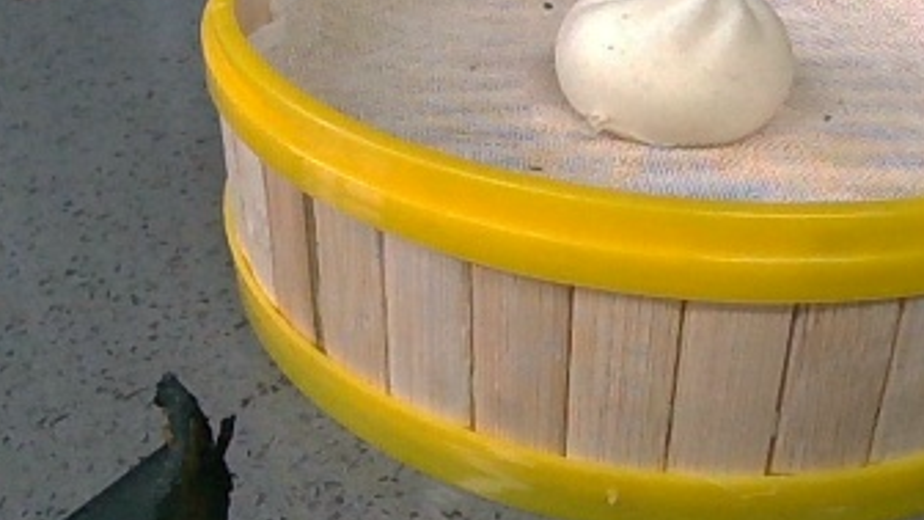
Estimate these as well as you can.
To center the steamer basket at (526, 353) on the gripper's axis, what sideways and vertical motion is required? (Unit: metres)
left: 0.017 m, then down: 0.039 m
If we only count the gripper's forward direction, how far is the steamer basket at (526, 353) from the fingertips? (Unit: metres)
roughly 0.071 m
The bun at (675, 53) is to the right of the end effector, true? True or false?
true
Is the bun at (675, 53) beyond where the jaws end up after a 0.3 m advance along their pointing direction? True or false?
false
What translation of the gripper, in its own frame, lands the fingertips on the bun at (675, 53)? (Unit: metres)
right: 0.014 m, then down: 0.021 m, then forward: 0.165 m
